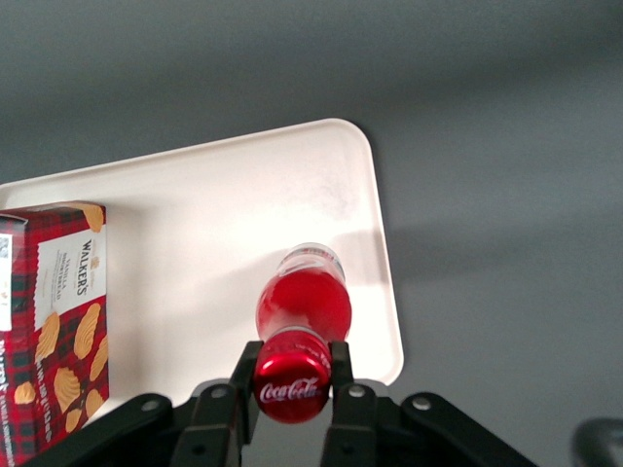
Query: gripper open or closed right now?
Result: open, fingers apart
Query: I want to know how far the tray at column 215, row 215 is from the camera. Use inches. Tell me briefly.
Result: About 14.0 inches.
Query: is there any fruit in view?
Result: no
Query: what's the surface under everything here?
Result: plain gray surface
